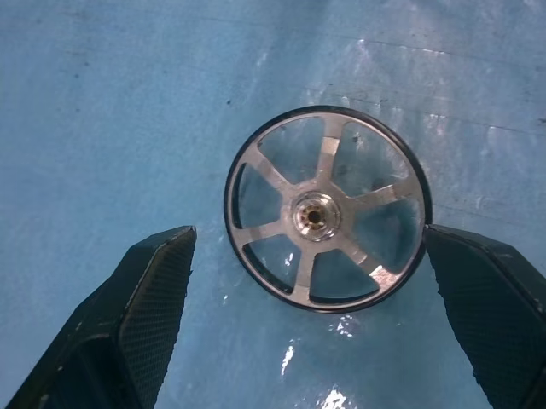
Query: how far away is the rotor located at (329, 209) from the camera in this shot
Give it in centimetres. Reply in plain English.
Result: Looking through the camera, the rotor located at (329, 209) is about 12.9 centimetres away.
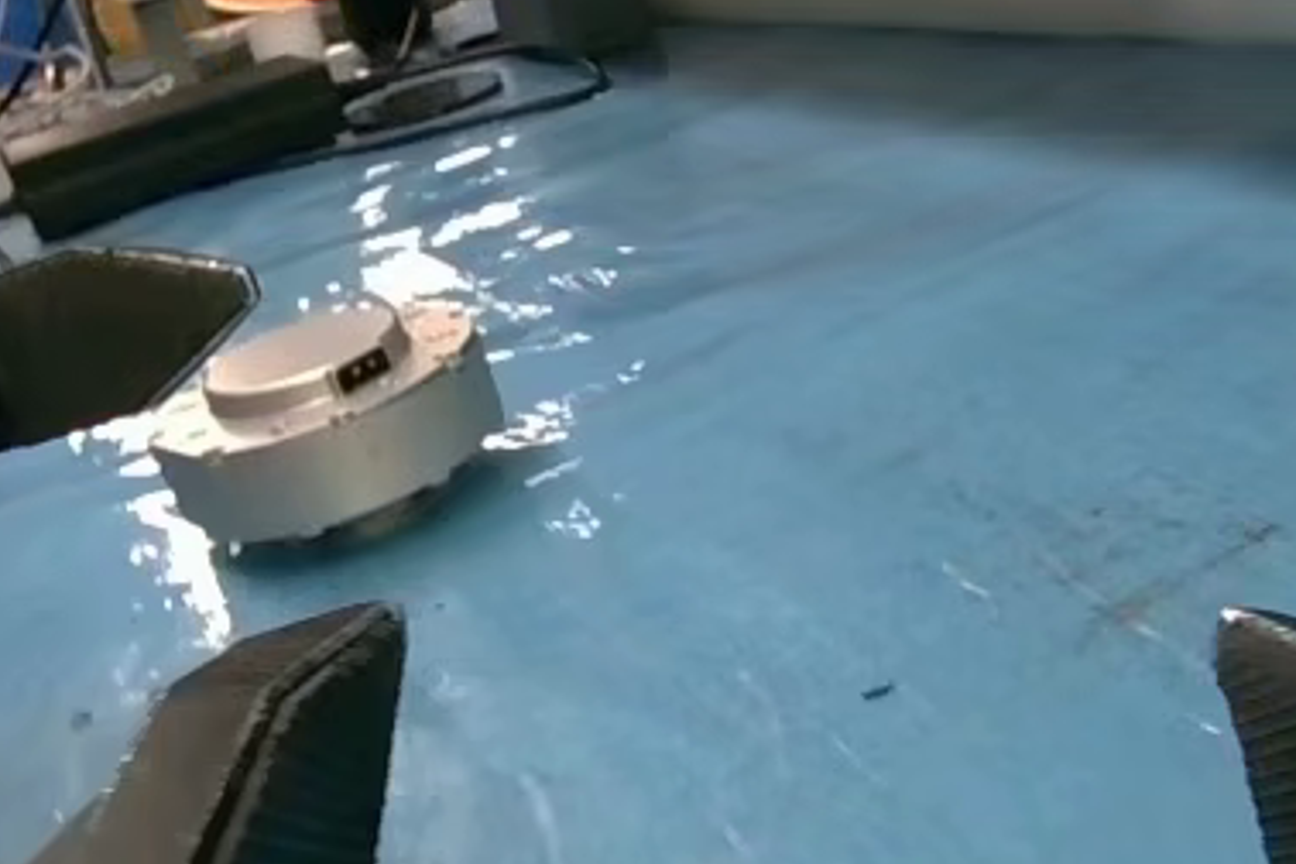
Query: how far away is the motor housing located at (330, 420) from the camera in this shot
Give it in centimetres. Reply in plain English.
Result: Looking through the camera, the motor housing located at (330, 420) is about 32.4 centimetres away.
